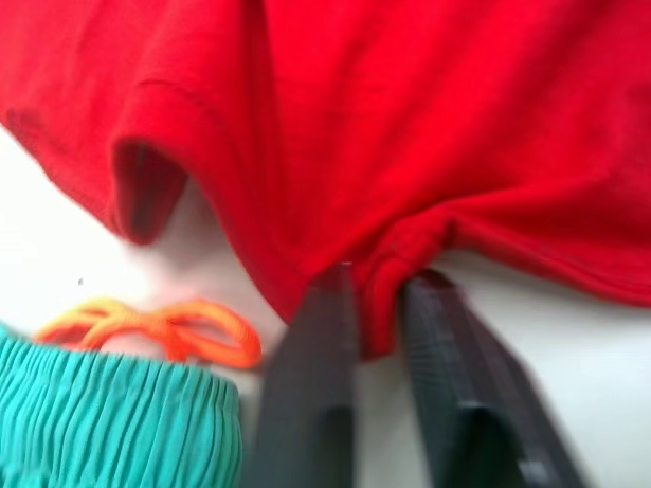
- What distance is the surface at (114, 414) from the camera at in cm?
= 9
- Is the surface at (452, 335) further back in the scene than the surface at (86, 140)?
= no
- Please compute the straight-line distance between the surface at (86, 140) and the surface at (165, 376). Measure in cm.
= 8
- distance camera the surface at (343, 33)
Measure in cm.
= 10
- Give me the range from the camera to the surface at (399, 288). Measure in cm.
= 8
